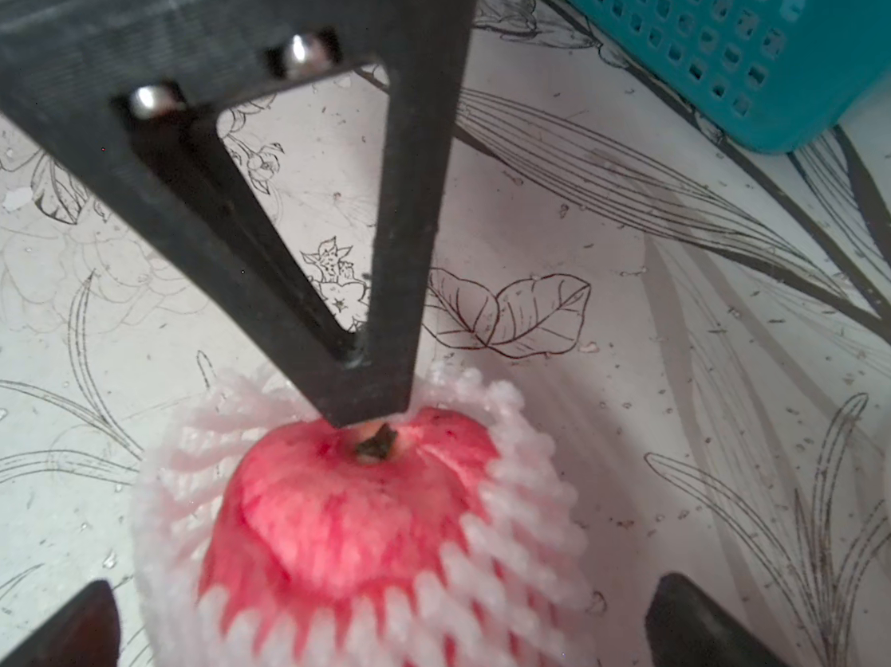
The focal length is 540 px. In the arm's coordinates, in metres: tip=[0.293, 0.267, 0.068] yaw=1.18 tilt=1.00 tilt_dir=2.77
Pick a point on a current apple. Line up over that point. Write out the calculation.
Current apple: at (356, 508)
Where the gripper would land: (385, 613)
Error right in the image ≈ -0.005 m
Error up in the image ≈ 0.015 m
Image right, in the arm's axes = (cos(yaw), sin(yaw)) = (cos(1.18), sin(1.18)) = (0.381, 0.925)
Image up, in the arm's axes = (-sin(yaw), cos(yaw)) = (-0.925, 0.381)
Move = error right × image right + error up × image up = -0.005 × (0.381, 0.925) + 0.015 × (-0.925, 0.381) = (-0.016, 0.001) m
Goal = tip + move = (0.293, 0.267) + (-0.016, 0.001) = (0.277, 0.268) m
Distance to move = √((-0.016)² + 0.001²) = 0.016 m
Lined up before moving (within 0.02 m)? 0.016 < 0.02, so yes
